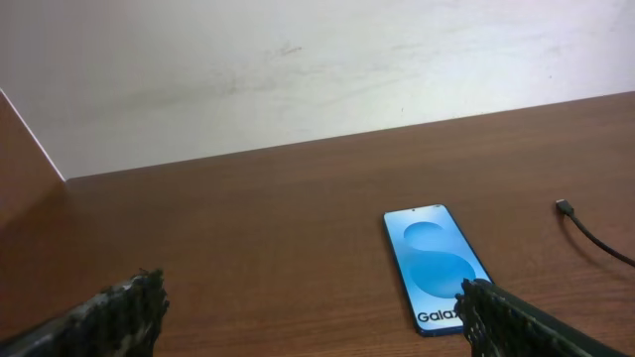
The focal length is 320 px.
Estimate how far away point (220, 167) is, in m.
0.595
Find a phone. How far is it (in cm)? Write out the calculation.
Location: (435, 257)
Edge pixels: (402, 279), (476, 257)
Size in pixels = sqrt((476 - 402)^2 + (279 - 257)^2) = 77 px
Real size ≈ 7.5 cm
Distance = focal length * real size / size in pixels = 320 * 7.5 / 77 = 31.2 cm
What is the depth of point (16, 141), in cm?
59.2
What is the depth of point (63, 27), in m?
0.531
